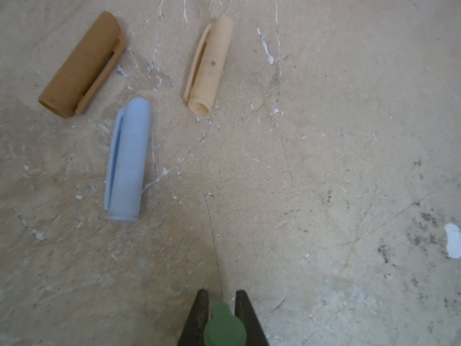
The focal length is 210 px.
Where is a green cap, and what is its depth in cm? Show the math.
Pixel: (225, 335)
Opposite edges: (204, 333), (246, 333)
Size in the image = 246 - 204 = 42 px
Actual size ≈ 1.3 cm
Depth = focal length · actual size / size in the image = 210 · 1.3 / 42 = 6.5 cm
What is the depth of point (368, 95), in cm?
14.5
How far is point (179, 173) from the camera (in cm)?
11.4
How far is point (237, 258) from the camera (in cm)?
11.1
